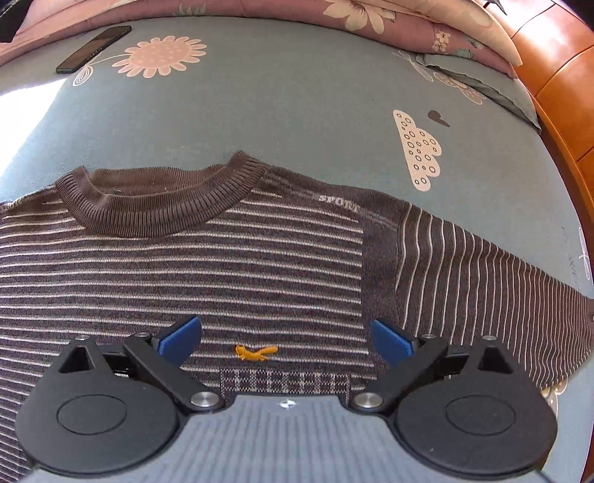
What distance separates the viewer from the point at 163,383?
6.0 centimetres

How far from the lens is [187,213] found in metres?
0.211

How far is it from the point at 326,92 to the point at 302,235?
21.9 cm

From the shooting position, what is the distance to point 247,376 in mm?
182

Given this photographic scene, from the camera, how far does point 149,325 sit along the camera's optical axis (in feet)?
0.599

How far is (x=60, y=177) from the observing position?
19.7 centimetres

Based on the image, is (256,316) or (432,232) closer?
(256,316)

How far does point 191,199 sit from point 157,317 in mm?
98

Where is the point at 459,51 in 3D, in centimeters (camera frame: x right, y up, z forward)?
(38.6, 46.3, 40.5)

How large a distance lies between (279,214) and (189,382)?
0.176m

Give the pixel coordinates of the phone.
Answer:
(92, 48)

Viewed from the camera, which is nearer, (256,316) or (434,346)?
(434,346)

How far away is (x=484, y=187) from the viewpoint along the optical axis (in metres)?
0.304

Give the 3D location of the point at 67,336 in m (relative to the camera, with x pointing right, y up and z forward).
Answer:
(-0.180, -0.066, 0.165)

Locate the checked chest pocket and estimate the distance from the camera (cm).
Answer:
(286, 381), 18.5 cm

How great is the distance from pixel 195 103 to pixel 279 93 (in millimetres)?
101

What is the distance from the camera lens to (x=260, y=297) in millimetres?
202

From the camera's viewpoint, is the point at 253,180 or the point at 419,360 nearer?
the point at 419,360

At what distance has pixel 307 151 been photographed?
0.265 metres
